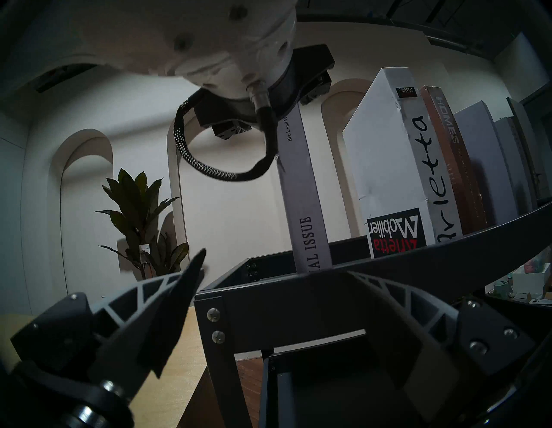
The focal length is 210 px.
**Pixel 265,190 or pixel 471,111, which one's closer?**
pixel 471,111

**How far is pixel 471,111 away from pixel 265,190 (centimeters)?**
about 157 cm

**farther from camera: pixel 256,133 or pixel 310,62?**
pixel 256,133

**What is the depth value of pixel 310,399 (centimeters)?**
about 38 cm

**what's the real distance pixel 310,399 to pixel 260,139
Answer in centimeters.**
about 182 cm

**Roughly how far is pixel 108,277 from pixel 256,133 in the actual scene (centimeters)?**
about 181 cm

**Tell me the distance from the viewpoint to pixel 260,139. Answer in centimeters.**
about 185 cm

